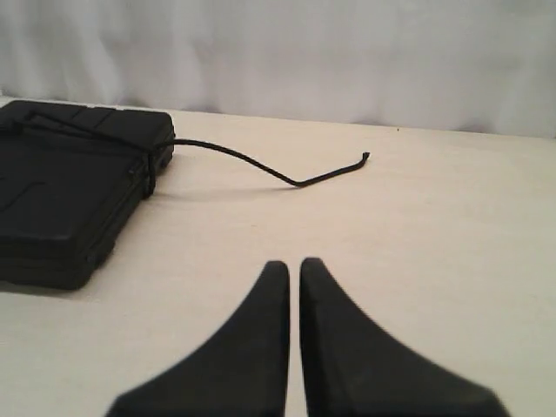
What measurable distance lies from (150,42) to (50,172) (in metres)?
0.361

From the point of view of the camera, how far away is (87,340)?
321 millimetres

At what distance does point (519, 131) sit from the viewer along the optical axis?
27.08 inches

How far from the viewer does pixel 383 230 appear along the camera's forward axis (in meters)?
0.460

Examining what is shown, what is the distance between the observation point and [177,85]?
2.337ft

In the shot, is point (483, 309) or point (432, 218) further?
point (432, 218)

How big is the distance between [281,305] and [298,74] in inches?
25.01

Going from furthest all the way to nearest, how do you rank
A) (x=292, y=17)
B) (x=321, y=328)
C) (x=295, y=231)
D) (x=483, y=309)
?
(x=292, y=17)
(x=295, y=231)
(x=483, y=309)
(x=321, y=328)

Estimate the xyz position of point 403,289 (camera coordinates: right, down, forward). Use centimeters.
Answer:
(11.2, 7.2, 38.7)

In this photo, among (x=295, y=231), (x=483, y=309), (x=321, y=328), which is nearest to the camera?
(x=321, y=328)

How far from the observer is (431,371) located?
0.064m

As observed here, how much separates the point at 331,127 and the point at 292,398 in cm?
47.6

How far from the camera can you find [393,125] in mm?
702

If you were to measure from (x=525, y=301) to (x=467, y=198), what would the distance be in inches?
6.75

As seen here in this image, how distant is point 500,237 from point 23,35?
741mm

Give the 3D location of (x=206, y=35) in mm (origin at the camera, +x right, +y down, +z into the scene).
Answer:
(-111, -270, 662)

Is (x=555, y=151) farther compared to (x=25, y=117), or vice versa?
(x=555, y=151)

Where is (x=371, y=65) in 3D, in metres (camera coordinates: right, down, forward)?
(0.143, -0.219, 0.652)

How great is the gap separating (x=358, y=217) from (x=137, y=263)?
23.6 centimetres

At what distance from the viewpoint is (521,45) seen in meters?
0.610

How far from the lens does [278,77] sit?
68.7 centimetres

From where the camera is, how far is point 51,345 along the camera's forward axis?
316mm

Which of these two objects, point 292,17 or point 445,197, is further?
point 292,17
